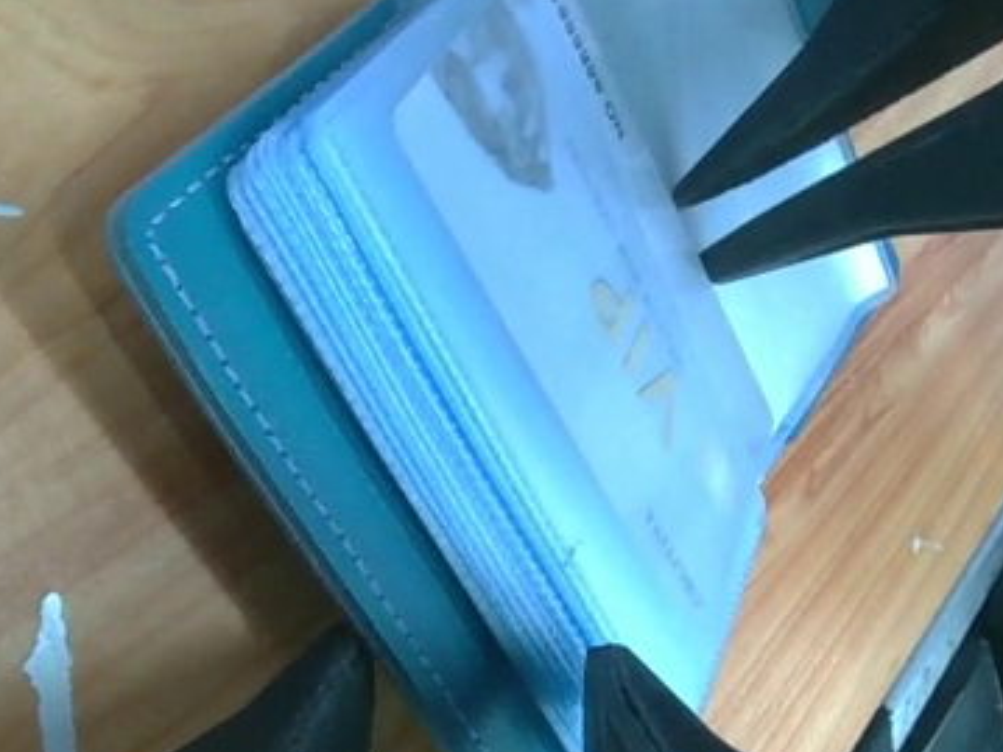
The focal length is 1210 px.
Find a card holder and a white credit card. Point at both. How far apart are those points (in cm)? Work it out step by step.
Card holder: pixel (227, 328), depth ≈ 12.8 cm
White credit card: pixel (537, 174), depth ≈ 15.5 cm
Difference in the image plane ≈ 4.2 cm
Depth difference = 15.5 - 12.8 = 2.7 cm
Straight-line distance = sqrt(difference in the image plane^2 + depth difference^2) = sqrt(4.2^2 + 2.7^2) = 5.0 cm
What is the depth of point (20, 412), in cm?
12.3
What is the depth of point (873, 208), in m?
0.159
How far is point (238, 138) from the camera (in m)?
0.129
